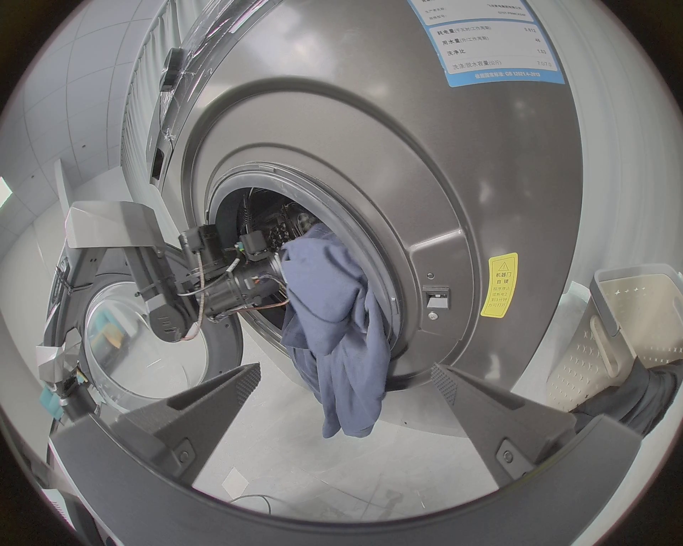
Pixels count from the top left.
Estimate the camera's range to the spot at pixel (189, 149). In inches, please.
6.6 inches
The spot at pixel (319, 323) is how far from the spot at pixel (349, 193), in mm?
128 millimeters
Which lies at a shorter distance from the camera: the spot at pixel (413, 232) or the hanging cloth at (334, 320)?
the spot at pixel (413, 232)
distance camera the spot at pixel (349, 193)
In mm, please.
130 millimeters
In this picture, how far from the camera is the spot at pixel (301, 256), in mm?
199 millimeters
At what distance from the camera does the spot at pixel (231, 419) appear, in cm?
6.3 centimeters
